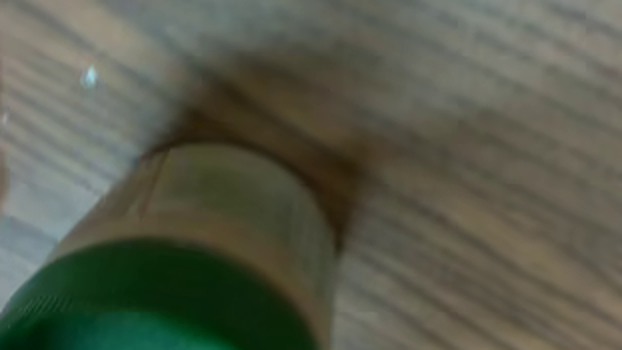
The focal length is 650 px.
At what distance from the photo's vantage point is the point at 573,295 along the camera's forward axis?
18.7cm

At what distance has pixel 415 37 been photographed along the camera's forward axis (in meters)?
0.164

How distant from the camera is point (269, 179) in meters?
0.164

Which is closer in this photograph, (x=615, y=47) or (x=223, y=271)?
(x=223, y=271)

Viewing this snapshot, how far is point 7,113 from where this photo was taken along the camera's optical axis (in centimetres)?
17.8

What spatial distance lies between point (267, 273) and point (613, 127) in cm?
10.4

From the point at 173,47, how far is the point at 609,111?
0.115 metres

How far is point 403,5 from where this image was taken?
0.529 feet

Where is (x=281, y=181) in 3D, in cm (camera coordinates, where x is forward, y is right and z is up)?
(16.8, -0.8, -0.1)

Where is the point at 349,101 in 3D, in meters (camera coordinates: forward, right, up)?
(0.171, 0.010, 0.020)

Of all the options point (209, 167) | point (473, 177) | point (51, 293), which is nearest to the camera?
point (51, 293)

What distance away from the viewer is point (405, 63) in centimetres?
16.6

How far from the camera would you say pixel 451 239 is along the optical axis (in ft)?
0.600

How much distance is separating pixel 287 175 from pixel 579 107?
0.259ft

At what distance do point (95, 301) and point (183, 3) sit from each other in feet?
0.291

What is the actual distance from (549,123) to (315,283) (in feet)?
0.258

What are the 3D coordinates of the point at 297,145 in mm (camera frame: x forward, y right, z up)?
(176, -4, 8)

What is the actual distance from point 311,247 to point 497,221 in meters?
0.059

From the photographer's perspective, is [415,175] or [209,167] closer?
[209,167]

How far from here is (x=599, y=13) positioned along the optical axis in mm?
159

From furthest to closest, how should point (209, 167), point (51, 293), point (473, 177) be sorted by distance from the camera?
1. point (473, 177)
2. point (209, 167)
3. point (51, 293)

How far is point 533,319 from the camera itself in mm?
190

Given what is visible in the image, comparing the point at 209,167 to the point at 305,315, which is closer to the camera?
the point at 305,315
